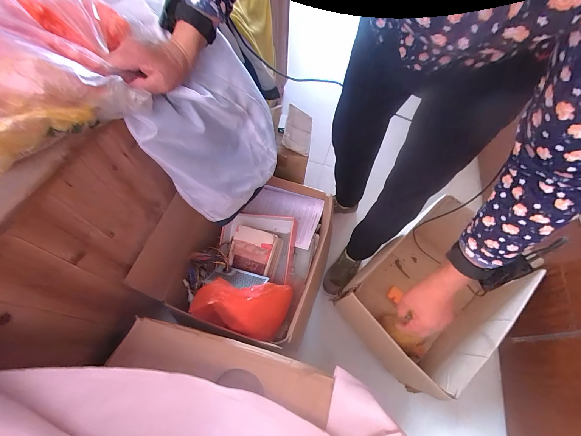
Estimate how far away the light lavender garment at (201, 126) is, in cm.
51.6
